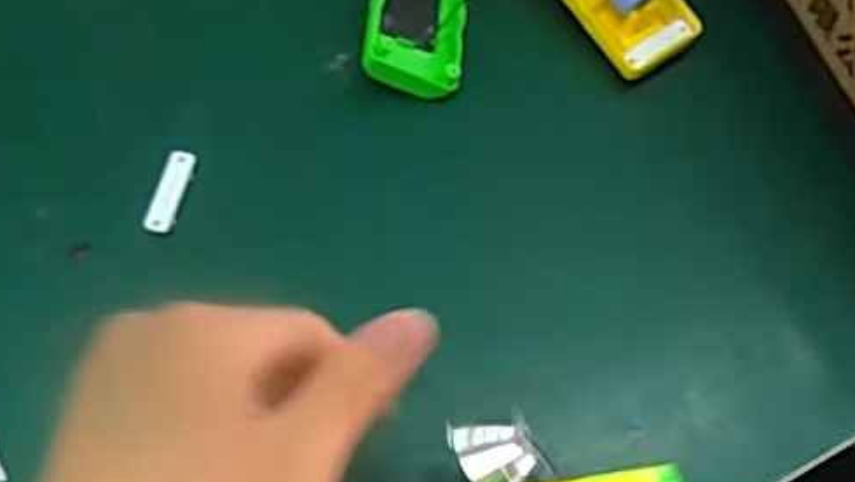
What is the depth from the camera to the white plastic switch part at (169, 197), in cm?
42.1
